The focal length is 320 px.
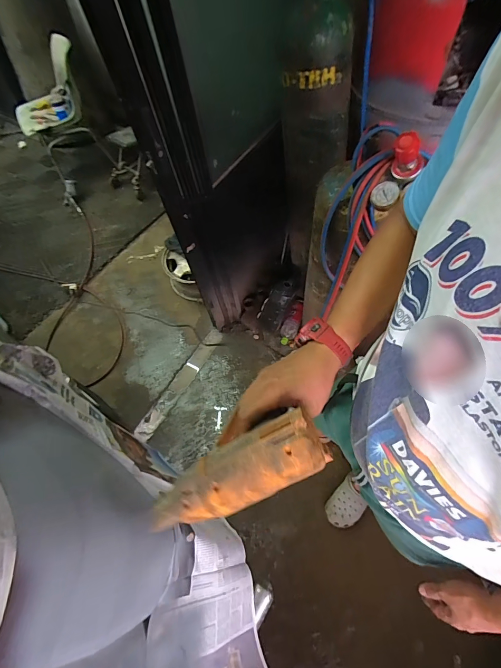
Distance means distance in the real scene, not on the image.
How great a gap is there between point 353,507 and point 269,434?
1076 millimetres

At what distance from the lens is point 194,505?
37.3 cm

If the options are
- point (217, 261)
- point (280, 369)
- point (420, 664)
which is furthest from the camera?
point (217, 261)

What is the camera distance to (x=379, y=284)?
0.42 m

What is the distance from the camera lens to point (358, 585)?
3.748 feet

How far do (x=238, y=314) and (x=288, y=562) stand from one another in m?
1.08

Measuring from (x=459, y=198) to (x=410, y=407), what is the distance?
0.20 meters

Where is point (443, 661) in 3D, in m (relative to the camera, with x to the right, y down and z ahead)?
(0.616, 1.043, 1.024)

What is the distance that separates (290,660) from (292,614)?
11.5cm

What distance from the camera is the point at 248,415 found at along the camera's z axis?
40.7cm

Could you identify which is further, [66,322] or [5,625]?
[66,322]

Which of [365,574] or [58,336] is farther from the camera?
[58,336]

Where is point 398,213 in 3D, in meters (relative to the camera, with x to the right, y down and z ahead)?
(0.191, -0.155, 0.414)

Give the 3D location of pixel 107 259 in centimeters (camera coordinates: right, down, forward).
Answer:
(-91.3, -47.7, 205.4)

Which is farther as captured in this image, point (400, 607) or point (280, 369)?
point (400, 607)

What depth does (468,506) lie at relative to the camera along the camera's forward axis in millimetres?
309

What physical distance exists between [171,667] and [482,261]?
28.19 inches

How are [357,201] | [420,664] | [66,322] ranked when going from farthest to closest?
[66,322] → [420,664] → [357,201]

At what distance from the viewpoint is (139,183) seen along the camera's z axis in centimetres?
219.6

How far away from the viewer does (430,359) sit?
0.29m

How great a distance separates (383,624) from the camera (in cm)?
107.7

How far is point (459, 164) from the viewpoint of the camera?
0.25 m

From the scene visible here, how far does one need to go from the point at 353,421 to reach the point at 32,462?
411 millimetres
